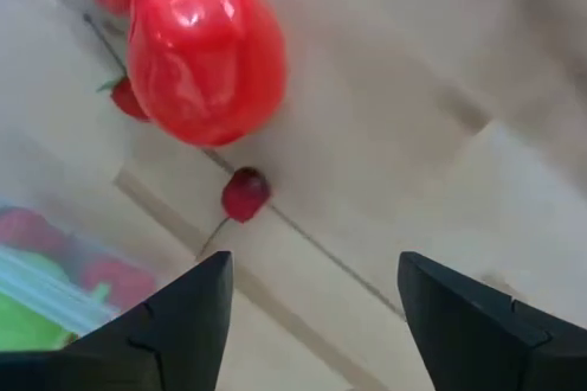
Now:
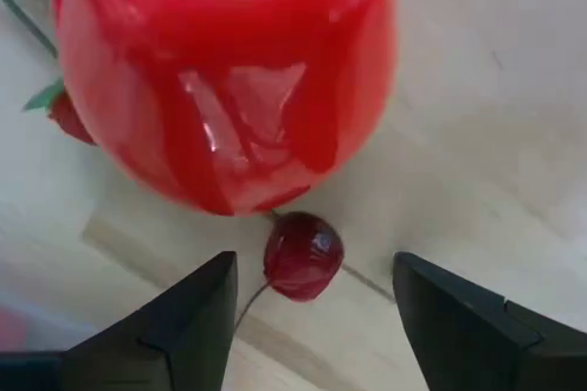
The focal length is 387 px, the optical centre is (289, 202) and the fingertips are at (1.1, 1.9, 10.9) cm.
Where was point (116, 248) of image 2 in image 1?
[135, 192]
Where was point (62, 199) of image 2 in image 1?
[104, 156]
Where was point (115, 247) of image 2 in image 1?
[134, 191]
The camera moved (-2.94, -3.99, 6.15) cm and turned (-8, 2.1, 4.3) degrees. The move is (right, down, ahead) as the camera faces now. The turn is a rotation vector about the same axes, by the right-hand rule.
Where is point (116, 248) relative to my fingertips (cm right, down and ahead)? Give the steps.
Match in image 1: (135, 192)
Lens distortion: small
Corrected for the turn = (135, 192) rotated by (8, -2.1, -4.3) degrees = (114, 149)
Shift in y = 149 - 248 = -99 px
Pixels from centre = 149 - 202 = -53 px
Depth = (focal length * move down - pixels from centre * move ahead) / shift = (387 * (-3.99) - (-53) * 6.15) / (-99) = (-1544.13 - (-325.95)) / (-99) = -1218.18 / (-99) = 12.3 cm
Right of the camera = (x - centre x) * depth / focal length = (116 - 289) * 12.3 / 387 = -5.5 cm
Down from the camera = (y - centre y) * depth / focal length = (248 - 202) * 12.3 / 387 = 1.5 cm
From the fingertips = (right, down, depth) - fingertips = (-5.5, 1.5, 12.3) - (1.1, 1.9, 10.9) = (-6.6, -0.4, 1.4) cm
Between the fingers? no
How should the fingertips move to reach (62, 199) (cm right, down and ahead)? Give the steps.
Match in image 1: (104, 156)
Lens distortion: small
Corrected for the turn = (104, 156) rotated by (8, -2.1, -4.3) degrees = (76, 114)
Shift in y = 114 - 199 = -85 px
Pixels from centre = 114 - 202 = -88 px
Depth = (focal length * move down - pixels from centre * move ahead) / shift = (387 * (-3.99) - (-88) * 6.15) / (-85) = (-1544.13 - (-541.2)) / (-85) = -1002.93 / (-85) = 11.8 cm
Right of the camera = (x - centre x) * depth / focal length = (62 - 289) * 11.8 / 387 = -6.9 cm
Down from the camera = (y - centre y) * depth / focal length = (199 - 202) * 11.8 / 387 = -0.1 cm
From the fingertips = (right, down, depth) - fingertips = (-6.9, -0.1, 11.8) - (1.1, 1.9, 10.9) = (-8.0, -2.0, 0.9) cm
Between the fingers? no
